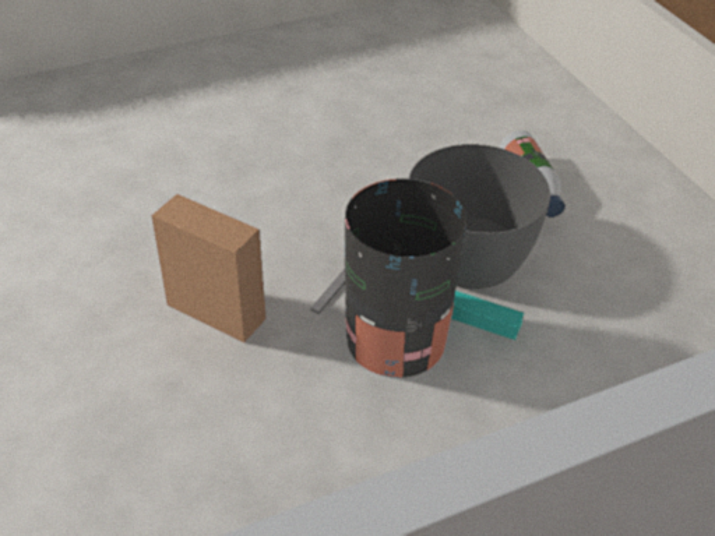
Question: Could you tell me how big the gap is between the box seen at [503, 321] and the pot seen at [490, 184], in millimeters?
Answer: 20

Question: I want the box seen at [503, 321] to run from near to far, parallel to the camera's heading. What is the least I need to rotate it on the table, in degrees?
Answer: 67

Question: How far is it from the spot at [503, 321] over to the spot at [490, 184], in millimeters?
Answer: 225

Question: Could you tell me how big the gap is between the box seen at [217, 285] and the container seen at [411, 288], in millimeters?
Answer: 97

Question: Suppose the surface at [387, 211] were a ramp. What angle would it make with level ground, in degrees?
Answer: 89

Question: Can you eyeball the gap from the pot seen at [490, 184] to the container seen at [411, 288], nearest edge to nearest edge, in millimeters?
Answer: 34

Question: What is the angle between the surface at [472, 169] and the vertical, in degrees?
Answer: 6

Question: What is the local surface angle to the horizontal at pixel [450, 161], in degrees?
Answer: 87

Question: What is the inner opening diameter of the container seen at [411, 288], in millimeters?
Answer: 126

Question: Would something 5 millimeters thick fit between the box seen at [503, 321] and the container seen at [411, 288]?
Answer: Yes

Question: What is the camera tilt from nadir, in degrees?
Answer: 46

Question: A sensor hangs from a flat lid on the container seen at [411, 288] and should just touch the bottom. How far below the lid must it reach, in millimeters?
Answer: 192

